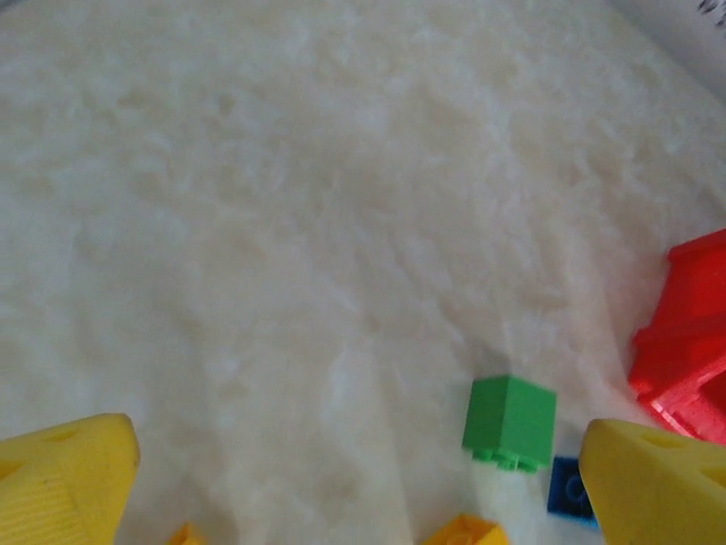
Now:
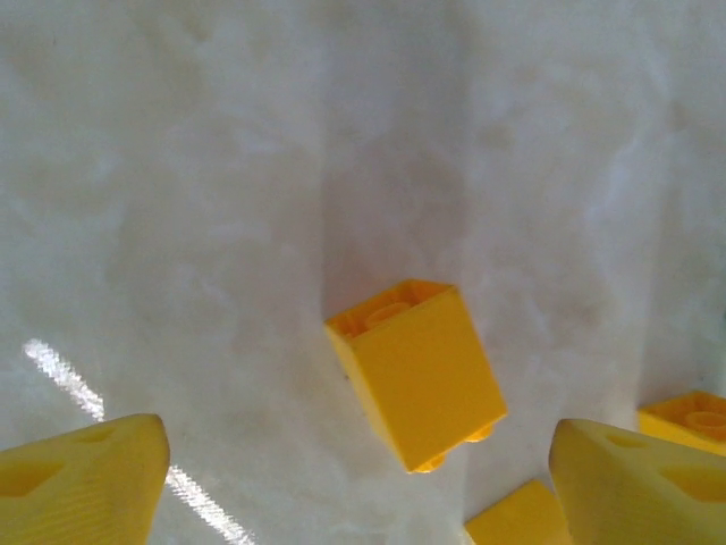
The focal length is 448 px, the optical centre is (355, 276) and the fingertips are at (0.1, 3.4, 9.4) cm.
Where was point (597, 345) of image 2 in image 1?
[364, 509]
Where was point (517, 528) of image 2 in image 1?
out of view
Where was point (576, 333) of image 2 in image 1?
[343, 507]
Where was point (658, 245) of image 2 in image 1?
[388, 415]
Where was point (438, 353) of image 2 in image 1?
out of view
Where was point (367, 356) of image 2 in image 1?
out of view
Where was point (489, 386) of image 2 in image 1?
out of view
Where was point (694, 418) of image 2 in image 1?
[452, 541]
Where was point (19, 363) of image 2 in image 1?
out of view
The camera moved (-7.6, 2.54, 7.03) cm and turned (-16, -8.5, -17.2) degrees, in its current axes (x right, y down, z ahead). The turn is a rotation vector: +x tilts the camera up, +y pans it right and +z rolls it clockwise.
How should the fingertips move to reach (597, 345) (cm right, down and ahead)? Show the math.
In image 1: (364, 509)
Lens distortion: small
With the camera's turn undone = (364, 509) rotated by (16, 8.5, 17.2) degrees = (381, 372)
Shift in x = 381 - 597 = -216 px
Pixels from centre = 381 - 355 = 26 px
Depth = (focal length * move right - pixels from centre * move ahead) / shift = (448 * (-7.6) - 26 * 7.03) / (-216) = (-3404.8 - 182.78) / (-216) = -3587.58 / (-216) = 16.6 cm
Right of the camera = (x - centre x) * depth / focal length = (597 - 355) * 16.6 / 448 = 9.0 cm
Down from the camera = (y - centre y) * depth / focal length = (345 - 276) * 16.6 / 448 = 2.6 cm
Offset = (right, down, depth) - fingertips = (9.0, 2.6, 16.6) - (0.1, 3.4, 9.4) = (8.9, -0.8, 7.2) cm
Between the fingers? no
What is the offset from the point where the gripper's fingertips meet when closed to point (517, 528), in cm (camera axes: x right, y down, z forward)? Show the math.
In image 1: out of view, so can't triangulate
Depth: about 14.8 cm
Right of the camera = (x - centre x) * depth / focal length = (517 - 355) * 14.8 / 448 = 5.4 cm
Down from the camera = (y - centre y) * depth / focal length = (528 - 276) * 14.8 / 448 = 8.3 cm
Offset = (right, down, depth) - fingertips = (5.4, 8.3, 14.8) - (0.1, 3.4, 9.4) = (5.3, 4.9, 5.4) cm
Between the fingers? no
